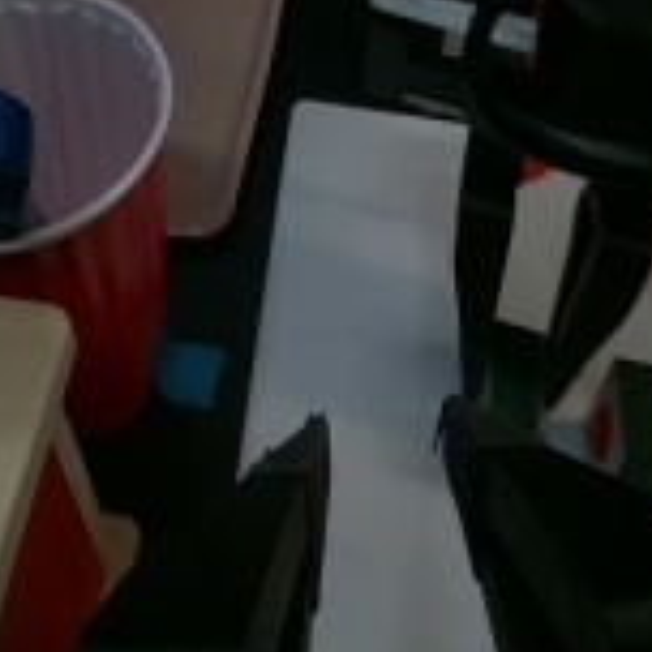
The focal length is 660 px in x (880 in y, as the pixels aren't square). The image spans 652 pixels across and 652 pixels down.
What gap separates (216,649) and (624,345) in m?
0.278

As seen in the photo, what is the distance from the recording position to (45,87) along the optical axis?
0.256 meters

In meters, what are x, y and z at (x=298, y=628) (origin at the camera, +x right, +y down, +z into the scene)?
(-0.005, 0.039, 0.114)

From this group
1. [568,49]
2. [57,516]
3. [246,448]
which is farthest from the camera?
[246,448]

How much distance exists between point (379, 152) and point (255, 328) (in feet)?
0.362

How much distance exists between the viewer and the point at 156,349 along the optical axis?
272mm

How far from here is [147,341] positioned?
0.256 m

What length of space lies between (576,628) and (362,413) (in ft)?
0.677

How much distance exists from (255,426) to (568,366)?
0.127 metres

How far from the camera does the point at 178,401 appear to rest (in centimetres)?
28.3

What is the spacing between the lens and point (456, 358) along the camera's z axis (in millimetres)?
298

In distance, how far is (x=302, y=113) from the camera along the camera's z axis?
1.226 ft

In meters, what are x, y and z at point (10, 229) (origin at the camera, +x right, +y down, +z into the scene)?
(-0.081, -0.019, 0.177)

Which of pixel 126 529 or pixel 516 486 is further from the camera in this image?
pixel 126 529

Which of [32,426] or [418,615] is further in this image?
[418,615]

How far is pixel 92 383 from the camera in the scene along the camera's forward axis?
9.63 inches

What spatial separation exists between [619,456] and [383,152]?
0.181 metres

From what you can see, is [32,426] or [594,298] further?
[594,298]

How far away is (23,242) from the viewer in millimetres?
184

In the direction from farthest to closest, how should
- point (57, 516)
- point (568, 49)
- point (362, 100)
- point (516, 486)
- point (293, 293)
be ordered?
point (362, 100) → point (293, 293) → point (57, 516) → point (568, 49) → point (516, 486)

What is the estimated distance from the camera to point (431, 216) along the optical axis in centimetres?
34.0

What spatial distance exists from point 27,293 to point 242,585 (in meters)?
0.143

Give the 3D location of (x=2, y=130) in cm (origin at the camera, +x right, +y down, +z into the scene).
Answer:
(-6.7, -3.0, 14.1)
